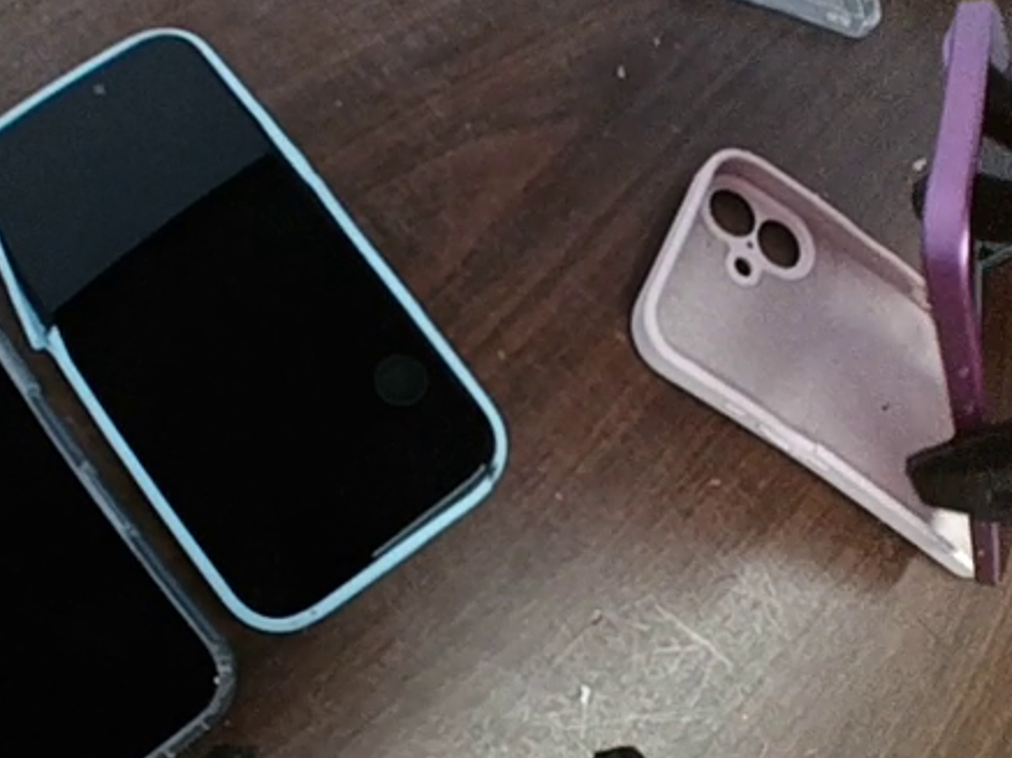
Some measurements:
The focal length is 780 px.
A grasp on the blue case seen at (237, 325) requires a jaw opening of about 8 centimeters.
Taking depth into account, the pink case seen at (804, 348) and the phone seen at (969, 244) are 12 centimeters apart.
Looking through the camera, the pink case seen at (804, 348) is about 21 centimeters away.
The blue case seen at (237, 325) appears at a camera distance of 18 centimeters.
